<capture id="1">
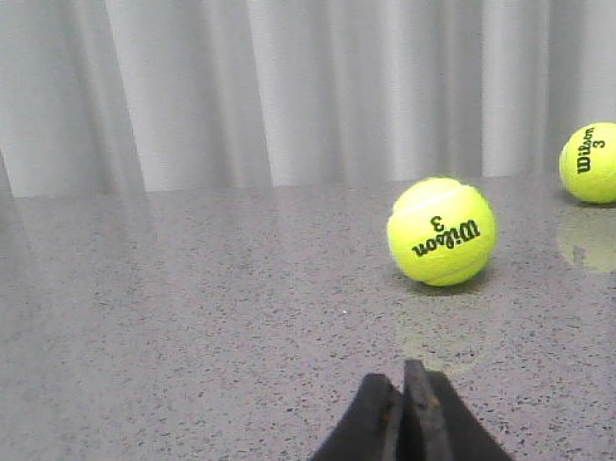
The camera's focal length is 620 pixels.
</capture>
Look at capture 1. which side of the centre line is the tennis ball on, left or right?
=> Right.
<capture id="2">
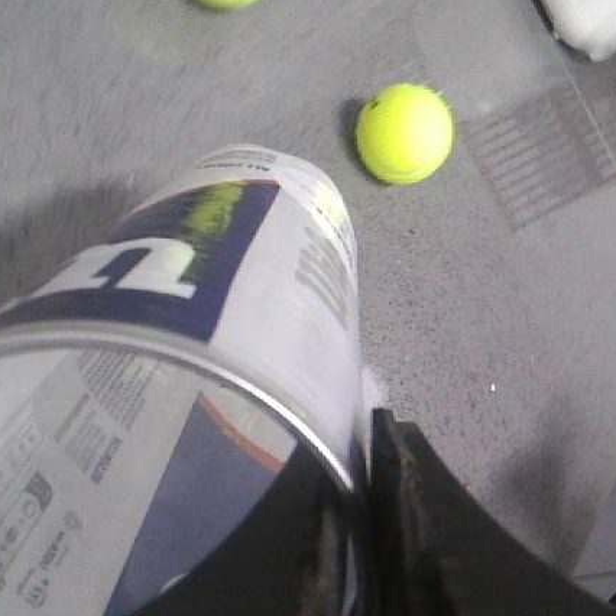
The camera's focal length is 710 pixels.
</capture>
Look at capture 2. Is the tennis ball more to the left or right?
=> Right.
